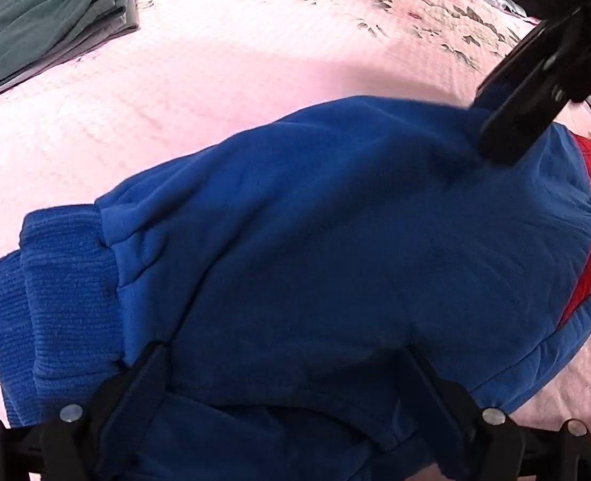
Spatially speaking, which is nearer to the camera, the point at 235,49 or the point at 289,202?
the point at 289,202

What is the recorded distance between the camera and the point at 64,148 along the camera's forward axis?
0.164 m

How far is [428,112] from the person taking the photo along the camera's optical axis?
0.140 meters

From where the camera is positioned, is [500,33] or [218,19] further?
[500,33]

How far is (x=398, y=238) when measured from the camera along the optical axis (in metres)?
0.124

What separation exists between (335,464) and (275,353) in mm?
47

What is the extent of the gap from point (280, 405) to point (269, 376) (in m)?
0.012

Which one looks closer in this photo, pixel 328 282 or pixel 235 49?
pixel 328 282

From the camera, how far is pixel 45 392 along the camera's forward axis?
0.269 ft

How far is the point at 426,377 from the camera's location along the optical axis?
8.8cm

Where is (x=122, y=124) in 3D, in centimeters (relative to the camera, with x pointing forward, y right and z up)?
(17.6, -10.6, 7.4)

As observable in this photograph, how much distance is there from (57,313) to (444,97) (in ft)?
0.947

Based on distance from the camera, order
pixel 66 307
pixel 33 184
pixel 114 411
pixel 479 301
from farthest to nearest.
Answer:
pixel 33 184, pixel 479 301, pixel 66 307, pixel 114 411

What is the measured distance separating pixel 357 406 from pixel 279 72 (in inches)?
8.38

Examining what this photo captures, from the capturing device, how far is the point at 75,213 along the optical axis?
0.109 metres

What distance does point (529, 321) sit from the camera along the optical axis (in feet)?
0.409

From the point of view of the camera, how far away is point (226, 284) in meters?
0.112

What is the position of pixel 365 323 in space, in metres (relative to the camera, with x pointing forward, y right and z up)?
(0.112, 0.025, -0.029)

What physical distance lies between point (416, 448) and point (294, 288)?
0.076 meters

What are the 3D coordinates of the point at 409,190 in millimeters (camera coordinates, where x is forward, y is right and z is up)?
(130, 47, 21)

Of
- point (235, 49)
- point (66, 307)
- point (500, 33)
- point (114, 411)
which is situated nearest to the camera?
point (114, 411)

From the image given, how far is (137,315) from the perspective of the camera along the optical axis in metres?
0.104

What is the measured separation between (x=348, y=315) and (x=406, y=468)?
0.064m
